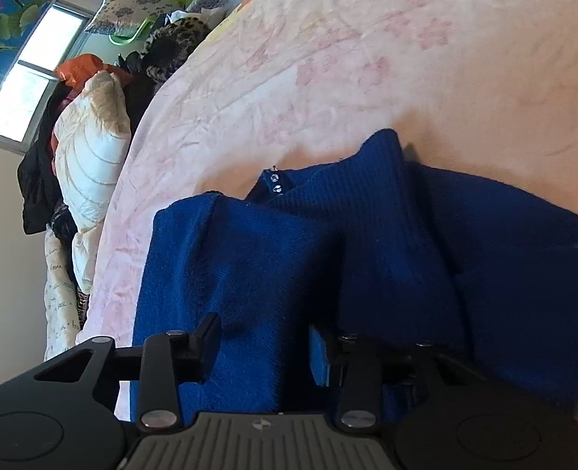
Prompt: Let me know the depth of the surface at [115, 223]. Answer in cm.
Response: approximately 54.0 centimeters

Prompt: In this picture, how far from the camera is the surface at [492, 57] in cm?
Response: approximately 12.4 centimeters

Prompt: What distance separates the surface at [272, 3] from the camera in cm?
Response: approximately 31.4 centimeters

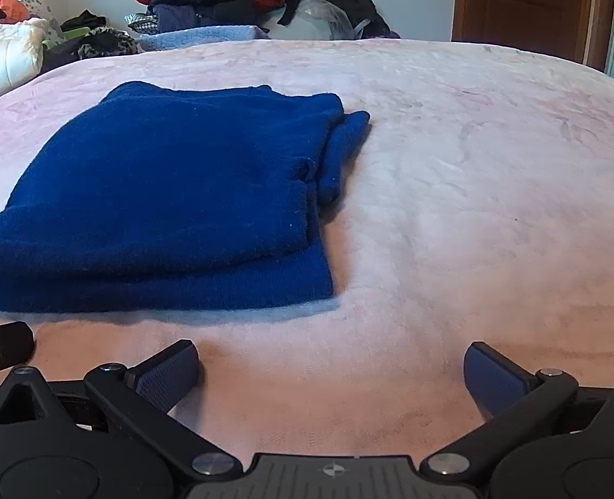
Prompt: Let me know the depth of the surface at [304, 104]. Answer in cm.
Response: approximately 31.4 centimeters

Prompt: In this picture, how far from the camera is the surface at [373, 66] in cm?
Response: approximately 48.6 centimeters

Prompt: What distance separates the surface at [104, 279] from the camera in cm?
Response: approximately 16.0 centimeters

